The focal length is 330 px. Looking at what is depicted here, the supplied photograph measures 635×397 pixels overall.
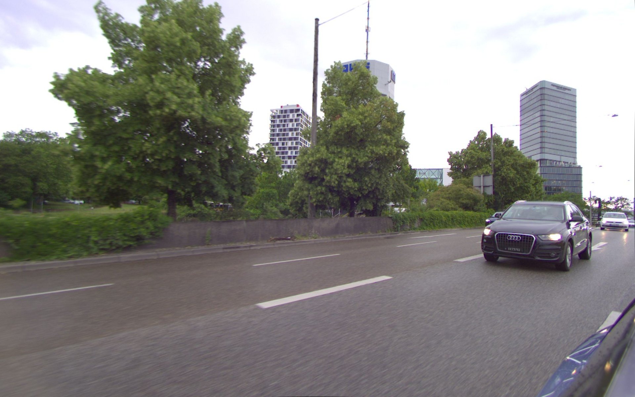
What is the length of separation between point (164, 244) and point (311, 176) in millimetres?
8356

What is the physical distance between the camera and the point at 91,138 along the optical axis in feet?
32.5

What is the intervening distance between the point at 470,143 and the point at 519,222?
3708 centimetres

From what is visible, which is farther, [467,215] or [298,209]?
[467,215]

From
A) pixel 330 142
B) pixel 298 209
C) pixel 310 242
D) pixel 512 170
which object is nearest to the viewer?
pixel 310 242

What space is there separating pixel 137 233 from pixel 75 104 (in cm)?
394

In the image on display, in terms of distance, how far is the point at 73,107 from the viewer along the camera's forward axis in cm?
954

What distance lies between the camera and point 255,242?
12.3 meters

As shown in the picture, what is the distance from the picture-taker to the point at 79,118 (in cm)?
978

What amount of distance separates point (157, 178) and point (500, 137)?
41.4 meters

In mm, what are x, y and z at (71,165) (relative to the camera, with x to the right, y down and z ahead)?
(-6839, -788, 9286)

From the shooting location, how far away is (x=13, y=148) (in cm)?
7382

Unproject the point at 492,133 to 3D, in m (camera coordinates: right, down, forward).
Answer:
(21.12, -6.98, 38.68)

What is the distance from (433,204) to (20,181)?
8751cm

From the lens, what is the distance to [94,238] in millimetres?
9114

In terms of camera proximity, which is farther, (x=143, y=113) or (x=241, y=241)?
(x=241, y=241)

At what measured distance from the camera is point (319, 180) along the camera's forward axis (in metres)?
16.6

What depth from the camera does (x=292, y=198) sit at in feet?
67.2

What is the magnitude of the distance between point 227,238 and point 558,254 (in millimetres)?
9730

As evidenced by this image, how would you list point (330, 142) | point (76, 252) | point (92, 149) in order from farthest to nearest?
point (330, 142), point (92, 149), point (76, 252)

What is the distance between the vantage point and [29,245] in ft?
27.5

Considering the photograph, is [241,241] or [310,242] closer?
[241,241]

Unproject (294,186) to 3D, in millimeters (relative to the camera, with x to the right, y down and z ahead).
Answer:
(-1193, -535, 20997)
